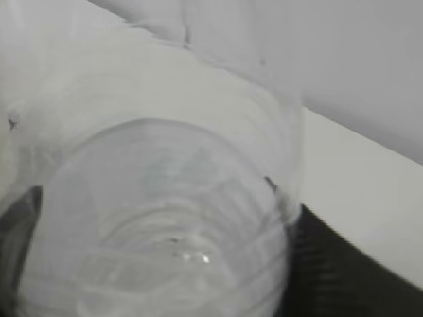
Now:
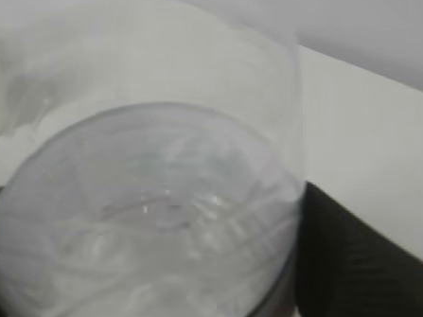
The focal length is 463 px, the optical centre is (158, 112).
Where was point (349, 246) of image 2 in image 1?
on the gripper
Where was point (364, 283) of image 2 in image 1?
on the gripper
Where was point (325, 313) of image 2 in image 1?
on the gripper
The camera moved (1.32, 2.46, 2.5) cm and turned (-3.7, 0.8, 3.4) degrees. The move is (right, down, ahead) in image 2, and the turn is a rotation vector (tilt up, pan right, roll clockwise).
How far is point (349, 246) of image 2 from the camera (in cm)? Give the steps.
In image 1: it moves with the camera, so can't triangulate
Depth ≈ 8.3 cm
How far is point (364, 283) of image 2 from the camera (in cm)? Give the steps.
In image 1: it moves with the camera, so can't triangulate
Depth ≈ 7.8 cm
